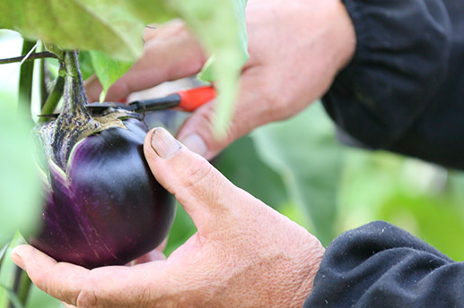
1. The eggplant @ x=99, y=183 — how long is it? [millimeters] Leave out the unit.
125
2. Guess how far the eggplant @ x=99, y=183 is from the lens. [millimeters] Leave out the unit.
675
